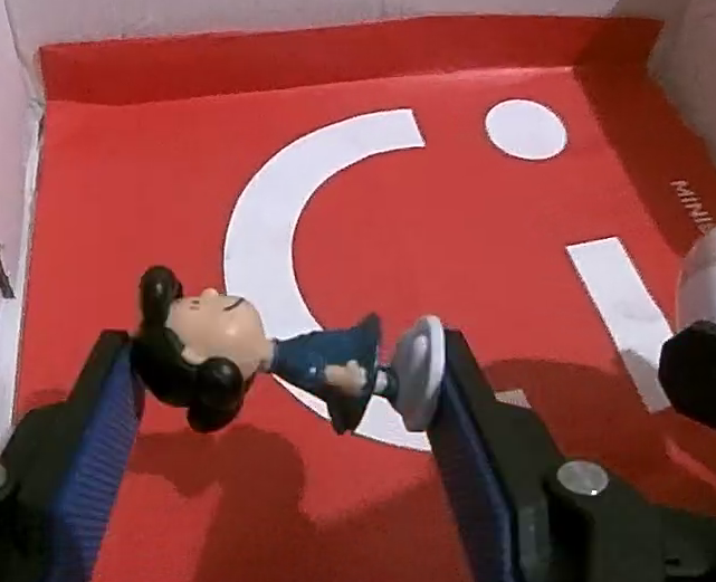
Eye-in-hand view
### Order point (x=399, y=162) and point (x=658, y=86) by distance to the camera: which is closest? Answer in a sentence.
It's point (x=399, y=162).

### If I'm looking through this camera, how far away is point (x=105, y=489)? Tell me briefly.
9.4 centimetres, roughly.

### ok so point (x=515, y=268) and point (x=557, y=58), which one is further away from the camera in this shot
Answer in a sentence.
That would be point (x=557, y=58).

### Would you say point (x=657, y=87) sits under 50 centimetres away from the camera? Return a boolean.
True

